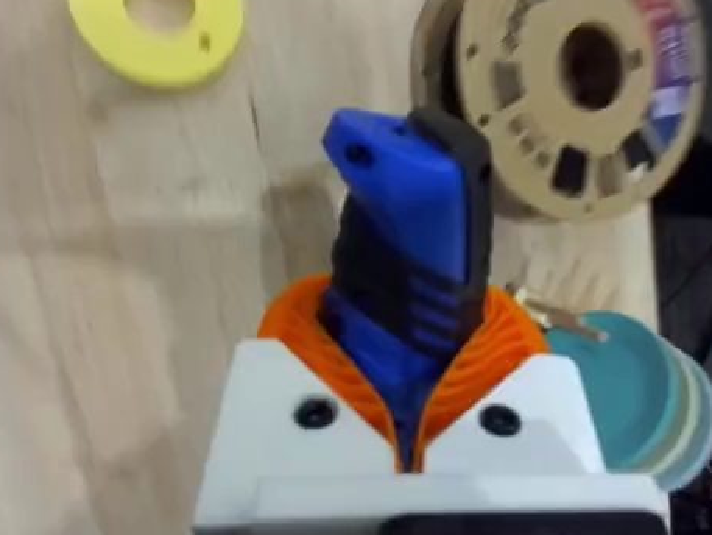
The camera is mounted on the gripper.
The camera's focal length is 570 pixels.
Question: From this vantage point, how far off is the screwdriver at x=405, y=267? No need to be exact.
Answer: Close to 16 cm.

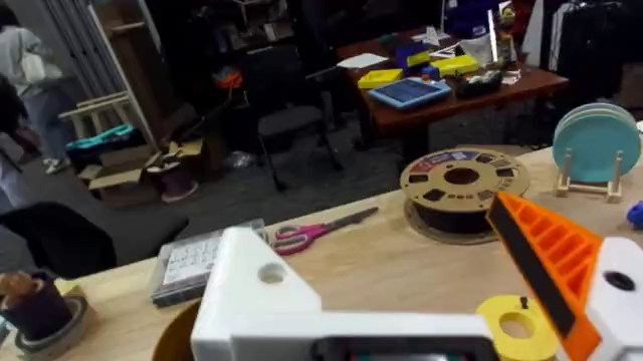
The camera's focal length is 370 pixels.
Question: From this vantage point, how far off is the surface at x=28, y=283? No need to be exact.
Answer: Close to 51 cm.

